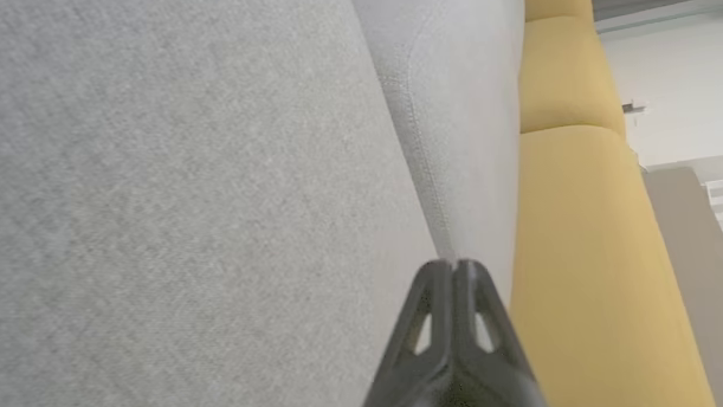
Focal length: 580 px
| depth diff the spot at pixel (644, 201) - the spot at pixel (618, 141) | -0.25 m |
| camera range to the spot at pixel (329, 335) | 0.27 m |
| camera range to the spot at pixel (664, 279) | 1.08 m |
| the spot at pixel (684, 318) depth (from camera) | 1.00 m |
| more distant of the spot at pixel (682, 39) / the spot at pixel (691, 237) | the spot at pixel (682, 39) |
